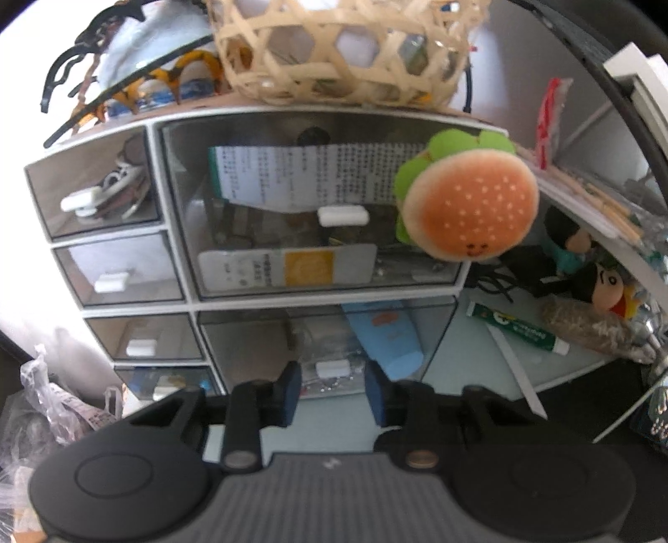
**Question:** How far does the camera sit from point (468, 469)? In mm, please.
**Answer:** 52 millimetres, roughly.

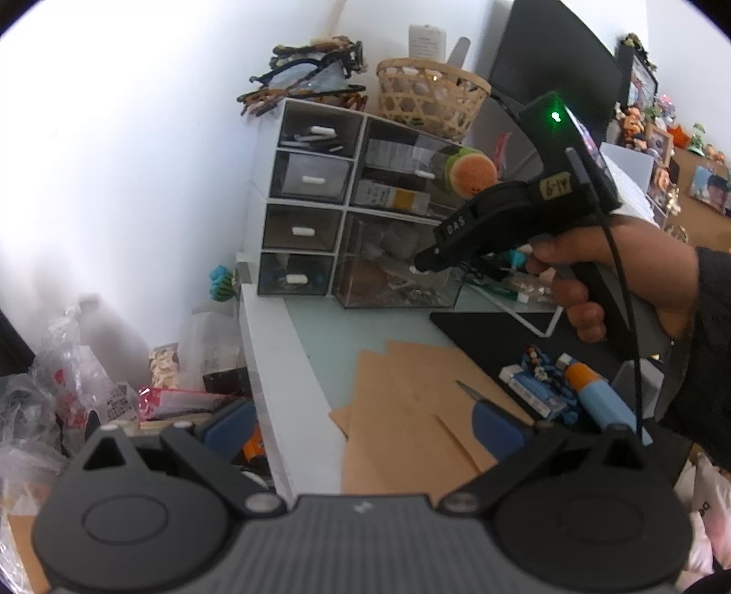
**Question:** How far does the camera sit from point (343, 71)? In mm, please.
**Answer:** 296 millimetres, roughly.

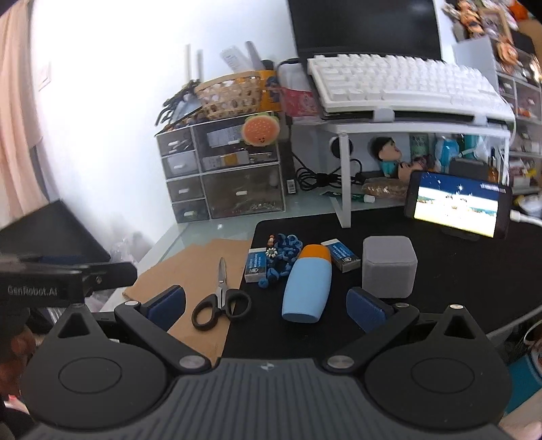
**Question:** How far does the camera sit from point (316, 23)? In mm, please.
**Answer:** 379 millimetres, roughly.

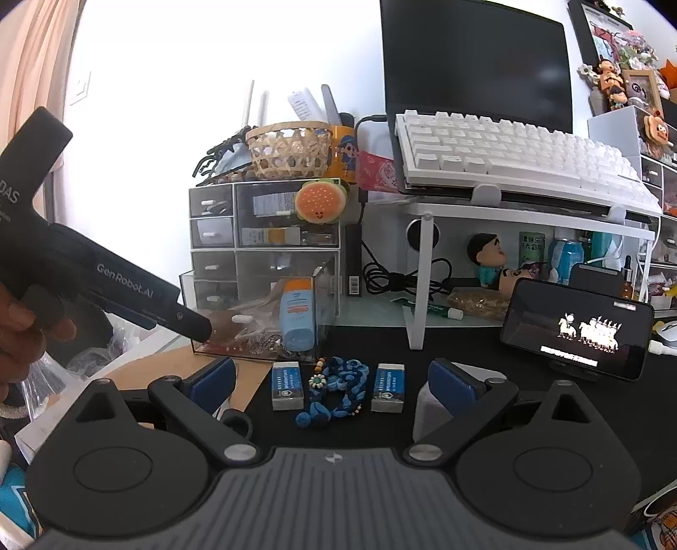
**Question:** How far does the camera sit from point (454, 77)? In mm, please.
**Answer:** 399 millimetres, roughly.

